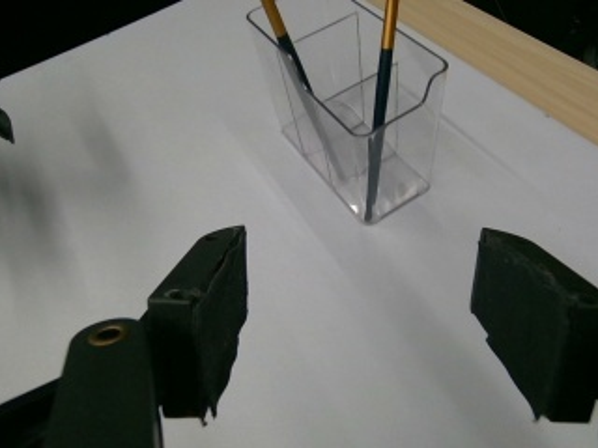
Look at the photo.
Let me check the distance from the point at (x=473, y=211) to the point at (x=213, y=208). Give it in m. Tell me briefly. Best guess: 0.190 m.
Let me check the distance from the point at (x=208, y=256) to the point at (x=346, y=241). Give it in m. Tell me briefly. Best guess: 0.201 m.
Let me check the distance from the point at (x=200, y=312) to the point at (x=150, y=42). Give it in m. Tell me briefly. Best guess: 0.474 m.
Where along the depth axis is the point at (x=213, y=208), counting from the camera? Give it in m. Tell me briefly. Estimated at 0.316 m.
